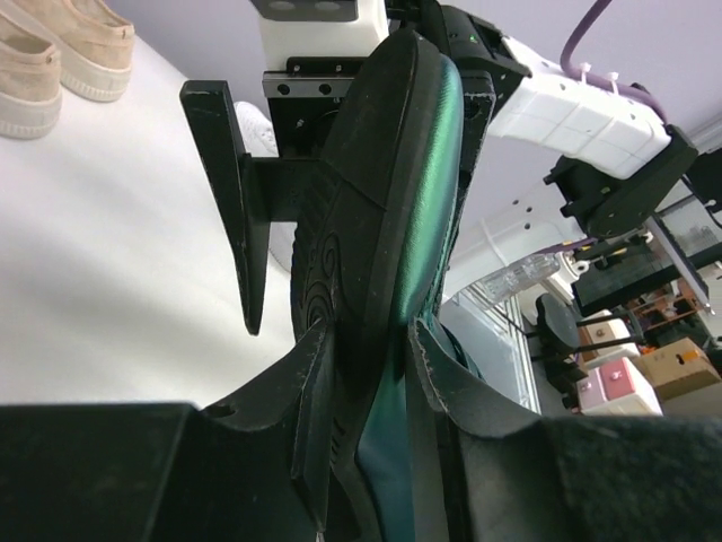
Along the viewing direction, how far away is pixel (x=376, y=33)?
A) 95 mm
B) 200 mm
B
What's the distance to pixel (x=278, y=143) from the camera position?
A) 1169 mm
B) 534 mm
C) 2560 mm
D) 244 mm
D
What's the spatial distance between pixel (x=278, y=143) and pixel (x=568, y=26)?
A) 987 mm
B) 616 mm
B
pixel (x=425, y=207) or pixel (x=35, y=239) nearer to camera
A) pixel (x=35, y=239)
B) pixel (x=425, y=207)
B
what is distance of pixel (x=272, y=329) to the camera
A) 1046 mm
B) 286 mm
C) 149 mm
D) 547 mm
D
